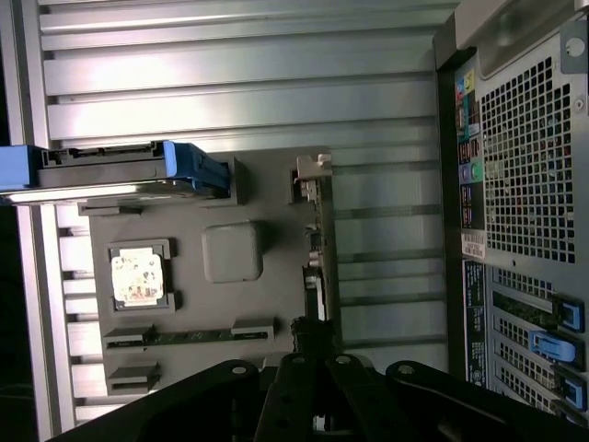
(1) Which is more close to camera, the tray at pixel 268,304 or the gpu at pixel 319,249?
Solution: The gpu sits closer.
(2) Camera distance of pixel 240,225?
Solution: It's 18.4cm away.
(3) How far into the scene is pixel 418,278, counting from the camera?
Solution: It's about 32.7cm away.
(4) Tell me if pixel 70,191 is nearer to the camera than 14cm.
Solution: No.
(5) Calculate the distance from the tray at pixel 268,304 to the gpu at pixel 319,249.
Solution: They're about 10.0cm apart.
